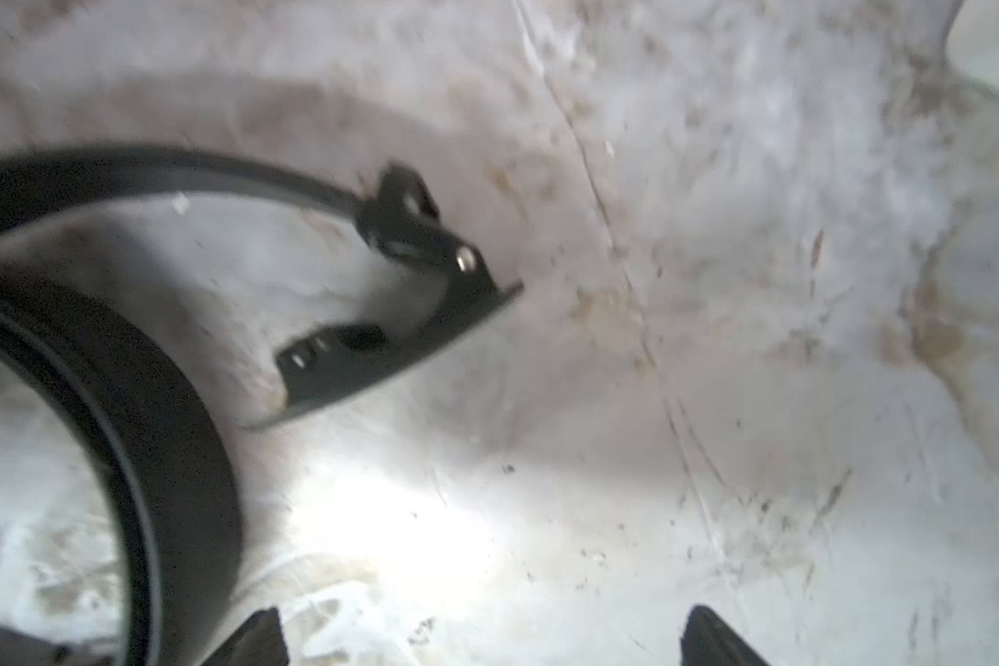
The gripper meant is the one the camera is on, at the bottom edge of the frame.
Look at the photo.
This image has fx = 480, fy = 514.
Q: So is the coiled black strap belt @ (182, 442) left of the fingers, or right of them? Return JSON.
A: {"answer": "left"}
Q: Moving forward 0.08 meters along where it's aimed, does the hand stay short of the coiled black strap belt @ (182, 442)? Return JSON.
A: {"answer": false}
